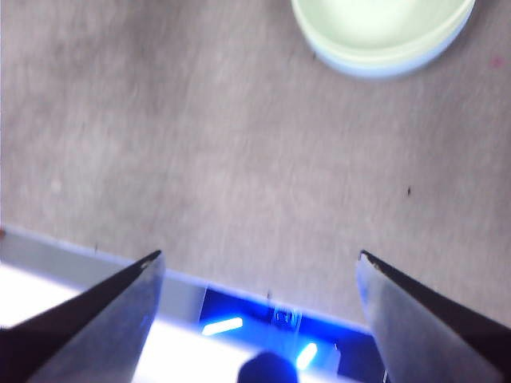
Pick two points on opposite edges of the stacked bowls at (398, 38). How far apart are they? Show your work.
Real size ≈ 11.4 cm
Opposite edges: (305, 38), (454, 38)
Size in the image = 454 - 305 = 149 px
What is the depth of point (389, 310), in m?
0.090
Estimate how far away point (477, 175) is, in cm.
30.2
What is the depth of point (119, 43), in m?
0.456
